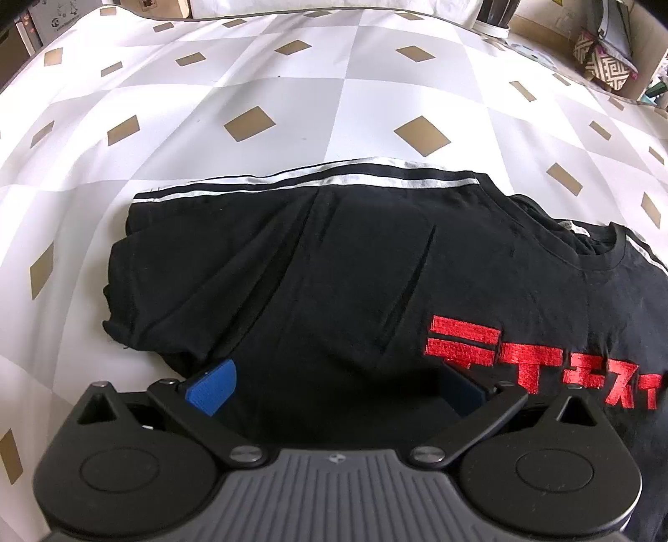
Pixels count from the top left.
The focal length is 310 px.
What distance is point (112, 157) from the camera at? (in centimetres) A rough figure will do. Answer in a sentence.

That's 23 centimeters.

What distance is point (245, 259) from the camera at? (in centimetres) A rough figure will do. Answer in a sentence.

That's 16 centimeters.

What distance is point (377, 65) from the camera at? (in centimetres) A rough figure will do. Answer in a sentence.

That's 30 centimeters.

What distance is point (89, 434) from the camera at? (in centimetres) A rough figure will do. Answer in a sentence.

That's 6 centimeters.

